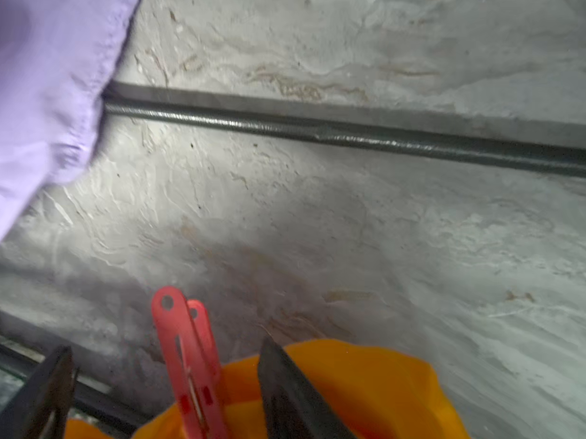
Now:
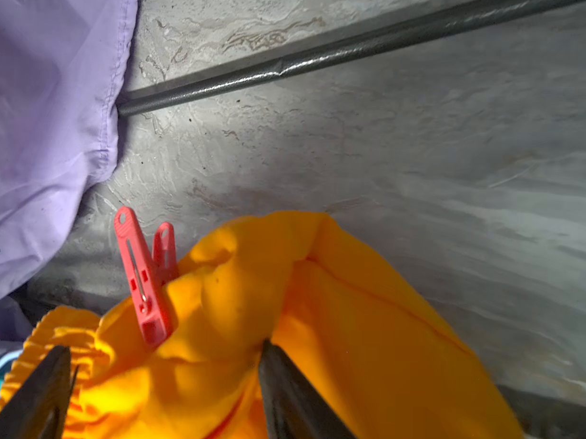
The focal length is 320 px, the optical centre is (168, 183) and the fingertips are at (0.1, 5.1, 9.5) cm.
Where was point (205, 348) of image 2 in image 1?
out of view
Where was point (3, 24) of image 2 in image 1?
out of view
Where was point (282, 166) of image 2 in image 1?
[293, 235]
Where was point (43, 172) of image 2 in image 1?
out of view
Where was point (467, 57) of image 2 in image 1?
[493, 188]
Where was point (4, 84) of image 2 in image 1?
out of view
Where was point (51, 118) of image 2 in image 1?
[4, 83]
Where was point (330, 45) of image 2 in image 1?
[377, 129]
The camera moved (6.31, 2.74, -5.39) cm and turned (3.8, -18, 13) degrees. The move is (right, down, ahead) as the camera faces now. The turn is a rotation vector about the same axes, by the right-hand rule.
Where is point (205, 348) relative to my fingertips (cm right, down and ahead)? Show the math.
Match in image 1: out of view, so can't triangulate
Depth by eye ≈ 9.6 cm
Right of the camera ≈ 1.1 cm
Down from the camera ≈ 4.6 cm
From the fingertips = (right, down, depth) − fingertips = (1.1, 4.6, 9.6) − (0.1, 5.1, 9.5) = (1.0, -0.5, 0.1) cm
Would closing now pinch that exact spot? yes
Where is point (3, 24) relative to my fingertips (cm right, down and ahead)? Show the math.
Match in image 1: out of view, so can't triangulate
Depth by eye ≈ 24.9 cm
Right of the camera ≈ -12.8 cm
Down from the camera ≈ -11.5 cm
From the fingertips = (right, down, depth) − fingertips = (-12.8, -11.5, 24.9) − (0.1, 5.1, 9.5) = (-12.9, -16.6, 15.4) cm
Would closing now pinch that exact spot? no
